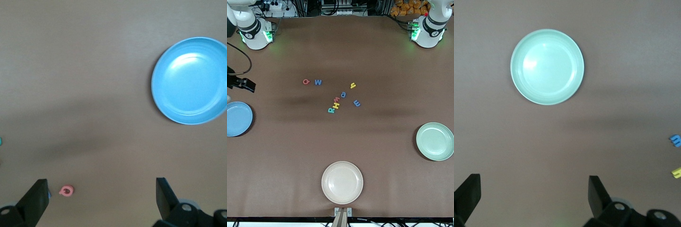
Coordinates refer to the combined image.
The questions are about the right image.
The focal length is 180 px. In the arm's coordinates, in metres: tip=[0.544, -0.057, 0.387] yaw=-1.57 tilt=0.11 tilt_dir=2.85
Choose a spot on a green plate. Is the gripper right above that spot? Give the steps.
Green plate: pixel (547, 66)
Spot straight below the gripper: (547, 110)
Error right in the picture ≈ 0.003 m
Error up in the picture ≈ 0.128 m
Picture right, in the arm's axes = (cos(yaw), sin(yaw)) = (cos(-1.57), sin(-1.57)) = (0.001, -1.000)
Picture up, in the arm's axes = (-sin(yaw), cos(yaw)) = (1.000, 0.001)
Move = error right × picture right + error up × picture up = 0.003 × (0.001, -1.000) + 0.128 × (1.000, 0.001) = (0.128, -0.003) m
Target = tip + move = (0.544, -0.057) + (0.128, -0.003) = (0.672, -0.060) m
Distance to move = √(0.128² + (-0.003)²) = 0.128 m
Lined up (within 0.02 m)? 0.128 ≥ 0.02, so no
